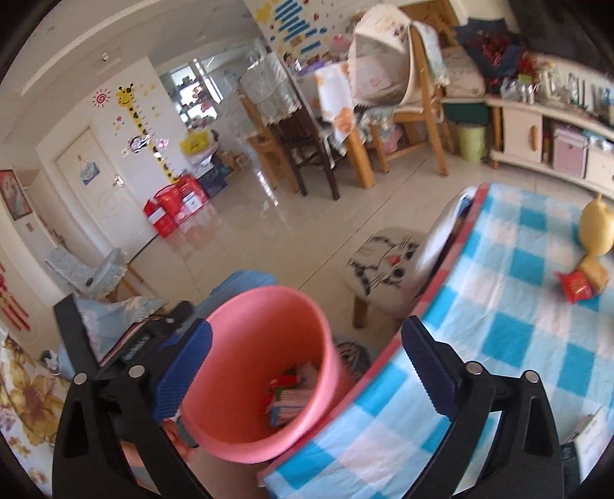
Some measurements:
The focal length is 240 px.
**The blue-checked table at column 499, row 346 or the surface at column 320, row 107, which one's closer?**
The blue-checked table at column 499, row 346 is nearer.

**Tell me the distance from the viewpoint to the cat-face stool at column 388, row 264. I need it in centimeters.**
Estimated at 57.8 cm.

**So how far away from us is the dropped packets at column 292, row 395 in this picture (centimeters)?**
Close to 33.2 cm.

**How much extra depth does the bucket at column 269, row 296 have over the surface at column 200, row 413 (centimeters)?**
Just about 10.3 cm.

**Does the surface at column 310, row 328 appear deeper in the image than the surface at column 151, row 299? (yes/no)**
no

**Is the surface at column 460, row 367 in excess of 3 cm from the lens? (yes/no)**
yes

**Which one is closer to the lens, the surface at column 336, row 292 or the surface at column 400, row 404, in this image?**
The surface at column 400, row 404 is nearer the lens.

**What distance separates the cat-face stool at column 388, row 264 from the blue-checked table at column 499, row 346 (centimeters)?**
I'd say 40.8 cm.

